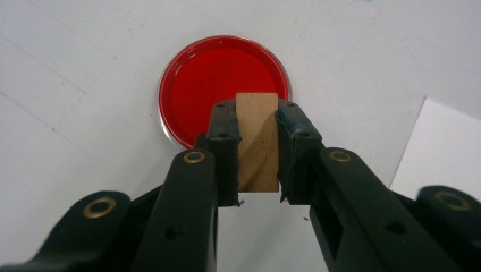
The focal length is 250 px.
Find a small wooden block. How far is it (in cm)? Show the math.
Pixel: (255, 104)
Opposite edges: (256, 93), (258, 191)
Size in pixels = sqrt((258 - 256)**2 + (191 - 93)**2) = 98 px
Real size ~ 4.0 cm
Depth = focal length * real size / size in pixels = 250 * 4.0 / 98 = 10.2 cm
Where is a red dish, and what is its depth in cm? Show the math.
Pixel: (225, 66)
Opposite edges: (160, 111), (273, 54)
Size in pixels = sqrt((273 - 160)**2 + (111 - 54)**2) = 127 px
Real size ~ 7.5 cm
Depth = focal length * real size / size in pixels = 250 * 7.5 / 127 = 14.8 cm
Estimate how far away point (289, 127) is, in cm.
8.7
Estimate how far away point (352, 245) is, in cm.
5.7
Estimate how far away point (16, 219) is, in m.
0.14
